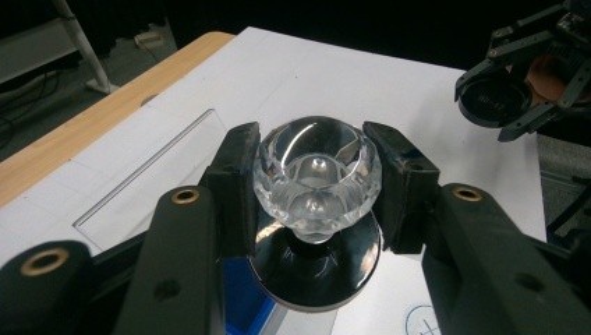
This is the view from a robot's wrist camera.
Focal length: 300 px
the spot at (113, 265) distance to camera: 70 mm
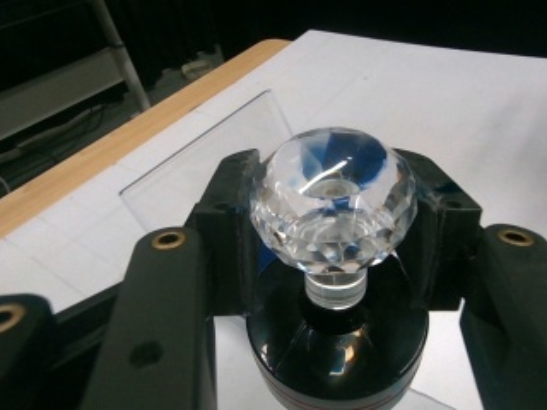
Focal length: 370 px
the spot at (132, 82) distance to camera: 1701 mm
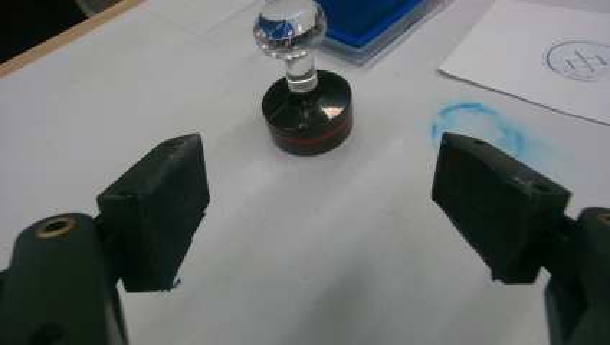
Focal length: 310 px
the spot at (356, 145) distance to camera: 182 mm
